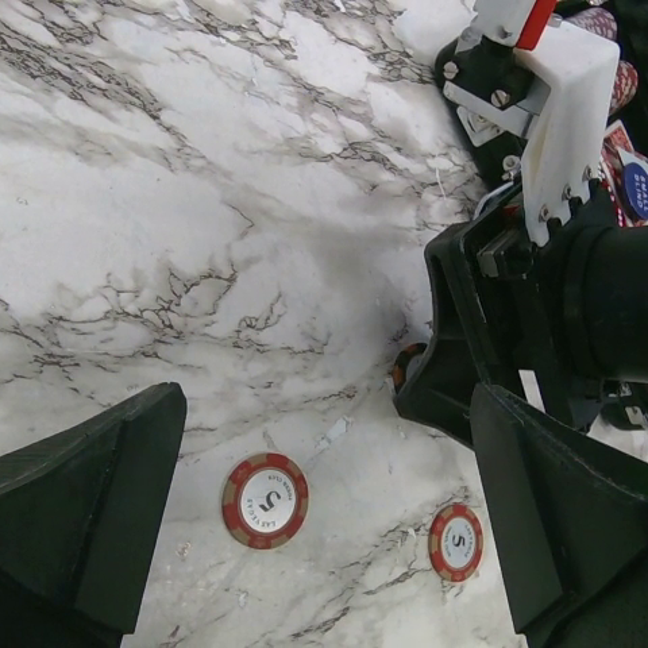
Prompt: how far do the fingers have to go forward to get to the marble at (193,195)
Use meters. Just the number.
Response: 0.115

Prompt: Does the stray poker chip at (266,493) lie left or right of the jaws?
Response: left

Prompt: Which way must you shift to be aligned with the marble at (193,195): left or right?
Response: left

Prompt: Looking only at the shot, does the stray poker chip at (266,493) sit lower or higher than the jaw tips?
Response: lower

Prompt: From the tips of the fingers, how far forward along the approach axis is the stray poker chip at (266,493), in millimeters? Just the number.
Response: 11

